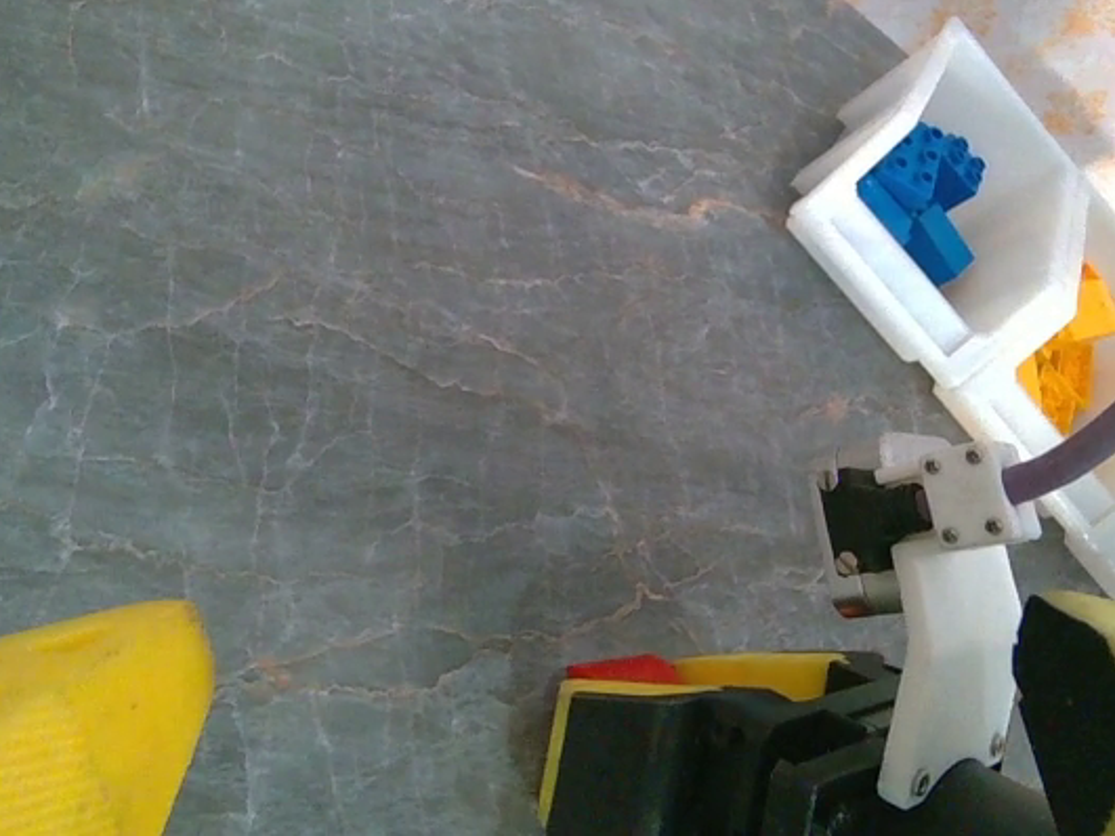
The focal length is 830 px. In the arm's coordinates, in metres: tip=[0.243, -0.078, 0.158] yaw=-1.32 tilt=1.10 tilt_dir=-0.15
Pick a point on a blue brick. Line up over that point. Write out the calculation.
Blue brick: pixel (935, 246)
Where the gripper would land: (241, 718)
Offset right in the picture ≈ 0.300 m
Offset up in the picture ≈ 0.238 m
Picture right, in the arm's axes = (cos(yaw), sin(yaw)) = (cos(-1.32), sin(-1.32)) = (0.248, -0.969)
Picture up, in the arm's axes = (-sin(yaw), cos(yaw)) = (0.969, 0.248)
Move = offset right × picture right + offset up × picture up = 0.300 × (0.248, -0.969) + 0.238 × (0.969, 0.248) = (0.305, -0.232) m
Goal = tip + move = (0.243, -0.078) + (0.305, -0.232) = (0.548, -0.310) m
Distance to move = √(0.305² + (-0.232)²) = 0.383 m
Already lined up (within 0.02 m)? 0.383 ≥ 0.02, so no
